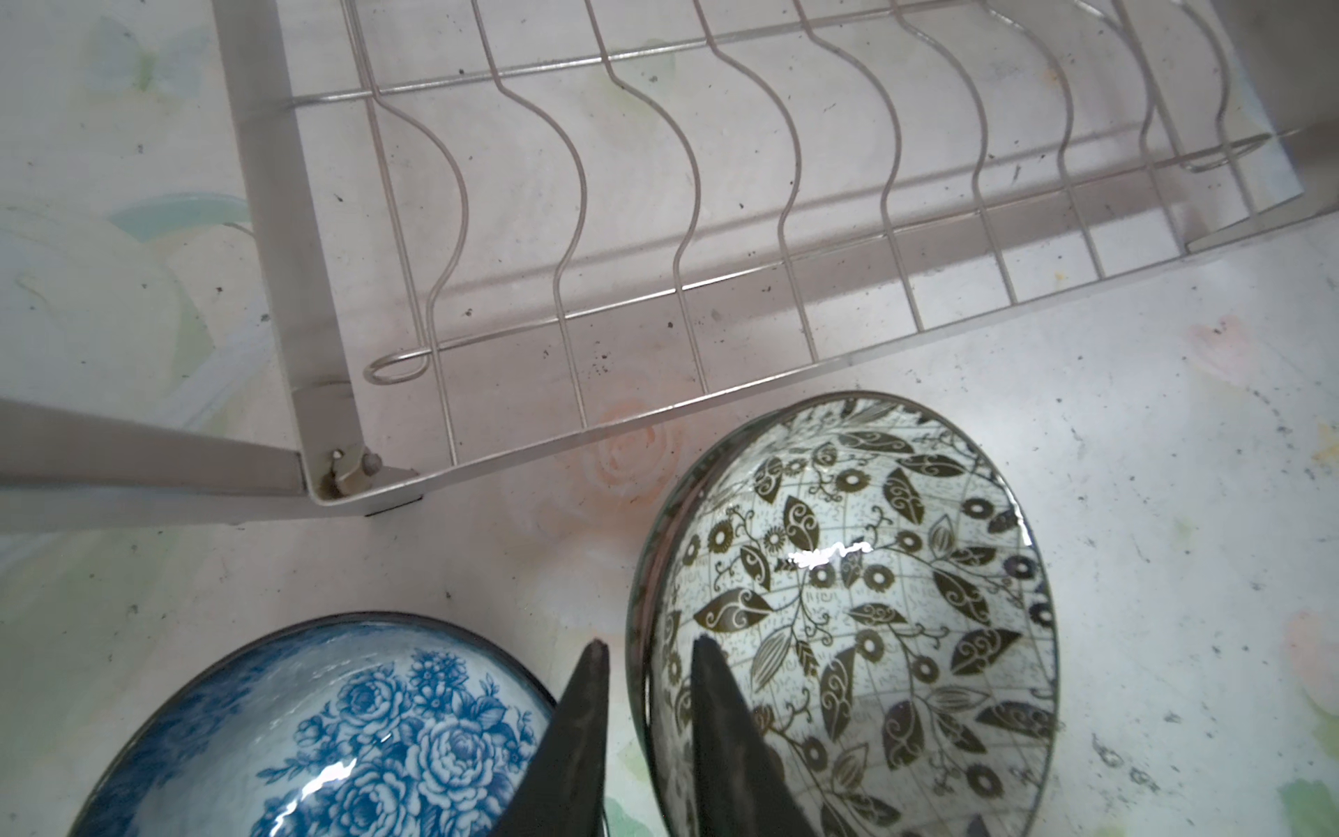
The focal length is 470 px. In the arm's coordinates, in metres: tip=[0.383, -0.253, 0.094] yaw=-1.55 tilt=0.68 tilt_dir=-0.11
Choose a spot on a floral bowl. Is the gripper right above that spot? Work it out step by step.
Floral bowl: pixel (839, 547)
Spot straight below the gripper: (643, 659)
Error right in the picture ≈ 0.060 m
Error up in the picture ≈ 0.020 m
Picture right, in the arm's axes = (cos(yaw), sin(yaw)) = (cos(-1.55), sin(-1.55)) = (0.021, -1.000)
Picture up, in the arm's axes = (-sin(yaw), cos(yaw)) = (1.000, 0.021)
Move = error right × picture right + error up × picture up = 0.060 × (0.021, -1.000) + 0.020 × (1.000, 0.021) = (0.021, -0.060) m
Target = tip + move = (0.383, -0.253) + (0.021, -0.060) = (0.404, -0.313) m
Length of the move = √(0.021² + (-0.060)²) = 0.064 m
Lined up (within 0.02 m)? 0.064 ≥ 0.02, so no
